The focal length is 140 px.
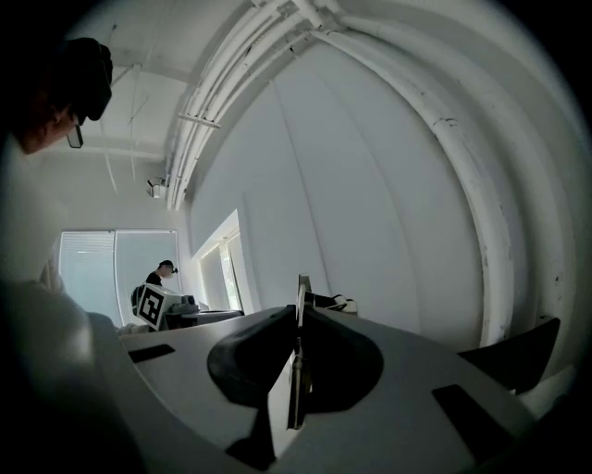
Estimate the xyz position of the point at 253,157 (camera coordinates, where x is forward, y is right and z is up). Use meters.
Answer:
(0.851, -0.302, 0.535)

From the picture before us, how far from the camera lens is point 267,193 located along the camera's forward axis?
0.753m

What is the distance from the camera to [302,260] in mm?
608

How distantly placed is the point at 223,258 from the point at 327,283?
1.405 meters

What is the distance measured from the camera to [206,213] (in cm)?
150.9

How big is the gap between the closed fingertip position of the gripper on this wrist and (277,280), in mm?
642

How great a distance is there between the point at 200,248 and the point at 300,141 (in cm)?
188.0

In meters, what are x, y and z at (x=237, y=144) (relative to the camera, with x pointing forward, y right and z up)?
(1.031, -0.532, 0.798)

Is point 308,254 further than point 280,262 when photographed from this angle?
No

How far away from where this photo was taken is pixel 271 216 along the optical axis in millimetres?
735

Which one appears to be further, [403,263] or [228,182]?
[228,182]

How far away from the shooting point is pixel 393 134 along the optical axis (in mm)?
355

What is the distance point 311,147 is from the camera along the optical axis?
1.863 ft

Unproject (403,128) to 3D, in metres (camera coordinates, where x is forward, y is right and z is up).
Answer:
(0.330, 0.352, 0.363)

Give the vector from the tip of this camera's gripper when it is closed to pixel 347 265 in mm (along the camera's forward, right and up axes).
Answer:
(380, 184, -51)

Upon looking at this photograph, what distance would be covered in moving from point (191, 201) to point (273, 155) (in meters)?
2.674

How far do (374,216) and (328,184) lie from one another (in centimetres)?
21.3

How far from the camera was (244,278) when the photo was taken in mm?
1284

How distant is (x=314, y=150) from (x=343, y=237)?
402 millimetres

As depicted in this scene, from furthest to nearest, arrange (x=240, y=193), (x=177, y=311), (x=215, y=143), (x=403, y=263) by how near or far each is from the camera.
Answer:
(x=215, y=143), (x=240, y=193), (x=403, y=263), (x=177, y=311)

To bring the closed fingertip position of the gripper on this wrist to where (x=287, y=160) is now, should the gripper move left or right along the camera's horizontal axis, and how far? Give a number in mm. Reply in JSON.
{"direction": "left", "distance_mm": 50}

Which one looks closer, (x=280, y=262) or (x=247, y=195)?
(x=280, y=262)

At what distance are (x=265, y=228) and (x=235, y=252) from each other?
2.648 ft

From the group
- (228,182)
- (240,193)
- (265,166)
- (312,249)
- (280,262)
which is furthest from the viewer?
(228,182)

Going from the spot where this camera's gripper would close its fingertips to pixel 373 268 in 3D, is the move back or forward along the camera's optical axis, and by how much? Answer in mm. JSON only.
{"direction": "forward", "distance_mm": 321}

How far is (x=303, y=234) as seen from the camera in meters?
0.603

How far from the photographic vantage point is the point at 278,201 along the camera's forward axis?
697 mm
